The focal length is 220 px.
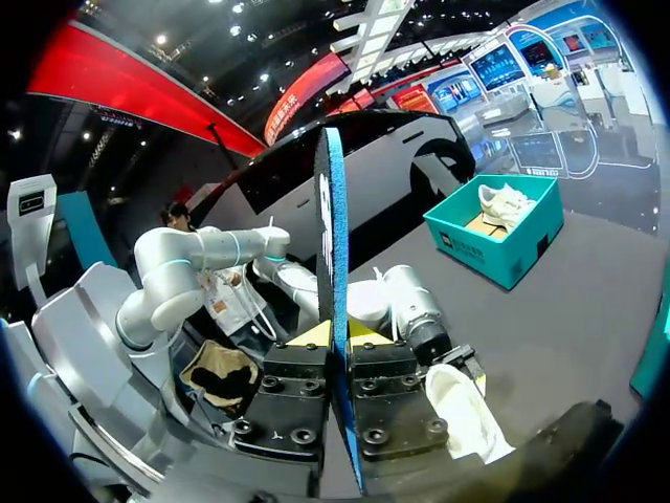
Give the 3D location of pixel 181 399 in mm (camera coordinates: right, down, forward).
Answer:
(-757, 759, 648)

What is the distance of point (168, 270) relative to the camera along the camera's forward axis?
1.063ft

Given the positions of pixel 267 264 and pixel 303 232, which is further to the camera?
pixel 303 232

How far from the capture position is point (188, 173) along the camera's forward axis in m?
5.064

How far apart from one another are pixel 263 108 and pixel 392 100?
3614 mm

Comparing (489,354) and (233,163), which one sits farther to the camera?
(233,163)

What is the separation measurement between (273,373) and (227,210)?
9.672ft

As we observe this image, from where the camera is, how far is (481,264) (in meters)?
0.485

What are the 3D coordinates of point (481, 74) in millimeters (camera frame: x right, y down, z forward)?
(4395, -5172, 4351)

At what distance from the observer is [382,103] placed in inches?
211.82

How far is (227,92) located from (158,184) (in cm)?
331.1

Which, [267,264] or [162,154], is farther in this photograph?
[162,154]

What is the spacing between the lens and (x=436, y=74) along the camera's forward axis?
477.9 cm

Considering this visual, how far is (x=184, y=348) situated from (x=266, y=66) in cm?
642.0

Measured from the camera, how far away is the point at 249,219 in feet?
8.711

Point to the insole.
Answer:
(333, 263)

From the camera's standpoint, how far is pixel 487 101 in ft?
15.241

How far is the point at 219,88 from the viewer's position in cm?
421.9
